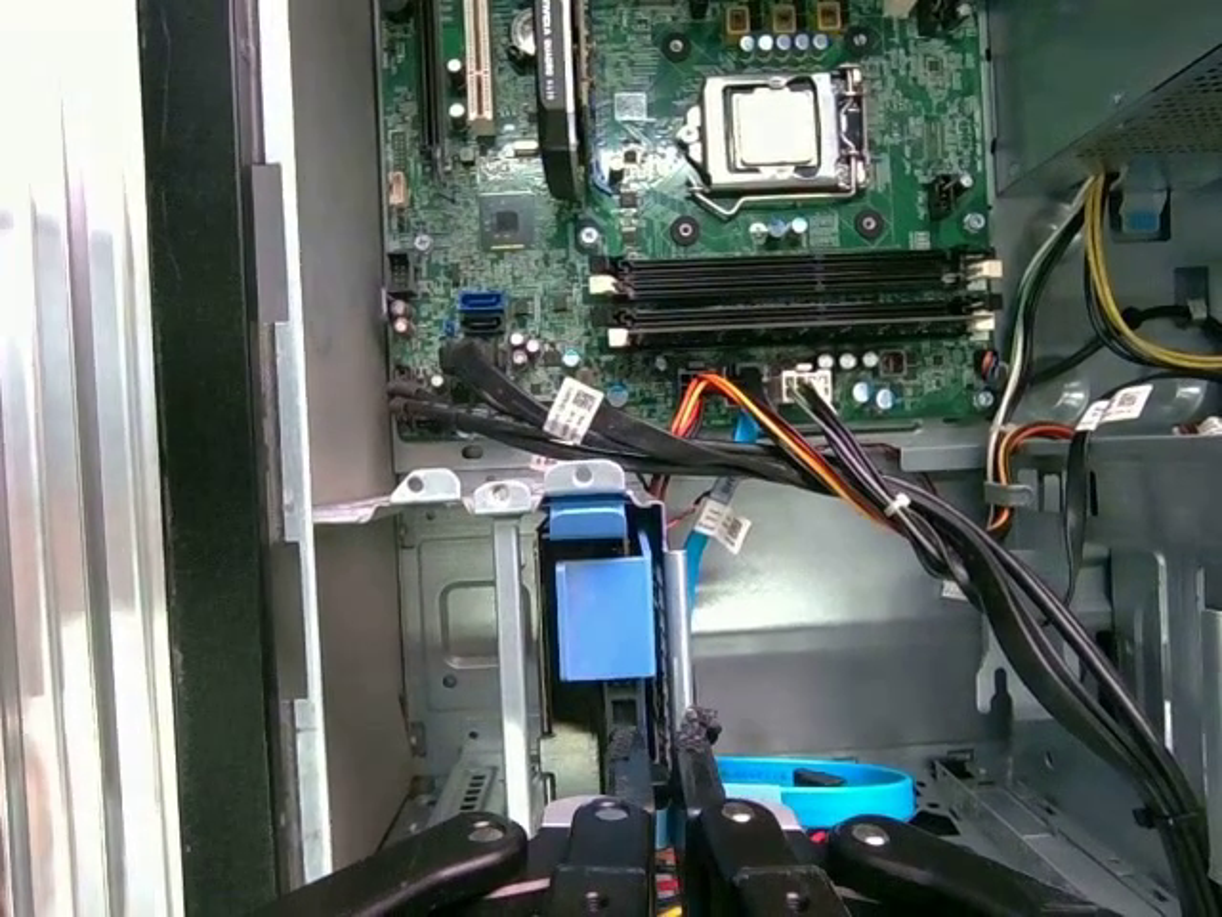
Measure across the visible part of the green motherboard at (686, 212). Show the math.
True size ≈ 24.4 cm
Opposite edges: (386, 212), (988, 212)
Size in pixels = 988 - 386 = 602 px
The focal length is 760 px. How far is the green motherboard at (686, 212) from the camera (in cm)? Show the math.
Depth = focal length * true size / size in pixels = 760 * 24.4 / 602 = 30.8 cm
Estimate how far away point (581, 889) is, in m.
0.091
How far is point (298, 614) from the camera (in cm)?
15.1
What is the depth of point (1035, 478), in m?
0.279
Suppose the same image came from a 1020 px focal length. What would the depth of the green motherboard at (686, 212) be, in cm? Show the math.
Depth = focal length * true size / size in pixels = 1020 * 24.4 / 602 = 41.3 cm
